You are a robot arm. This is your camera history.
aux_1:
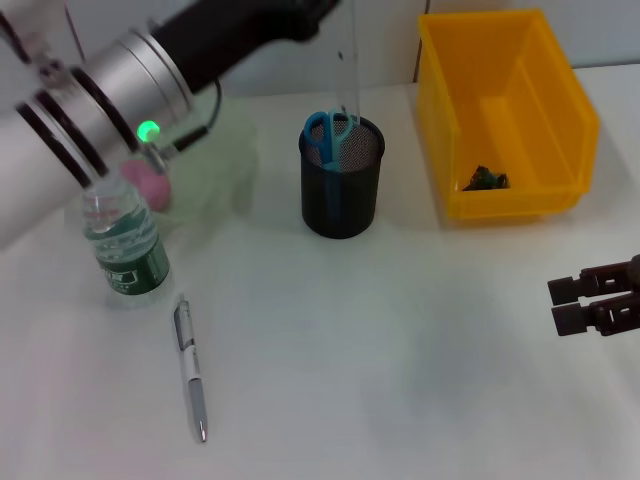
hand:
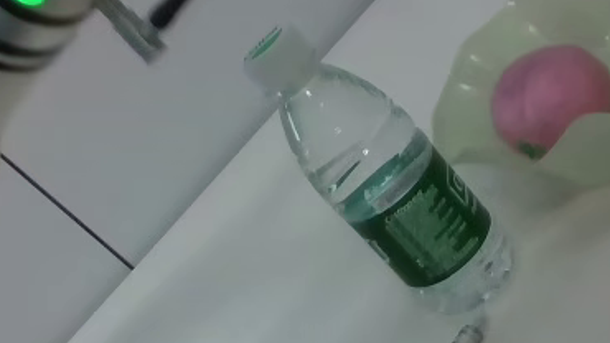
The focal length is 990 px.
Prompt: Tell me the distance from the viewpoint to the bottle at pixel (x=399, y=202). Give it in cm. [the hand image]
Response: Around 50cm.

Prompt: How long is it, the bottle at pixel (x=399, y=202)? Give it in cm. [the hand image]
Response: About 18cm.

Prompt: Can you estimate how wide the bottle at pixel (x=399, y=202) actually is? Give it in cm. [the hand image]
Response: Approximately 6cm.

